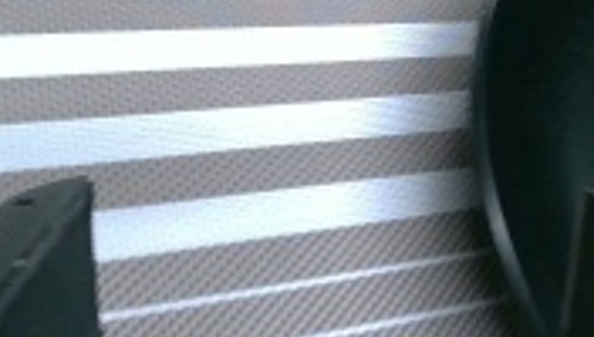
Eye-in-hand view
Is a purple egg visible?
no
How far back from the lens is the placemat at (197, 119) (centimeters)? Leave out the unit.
17.8
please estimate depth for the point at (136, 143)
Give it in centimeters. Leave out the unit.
17.0
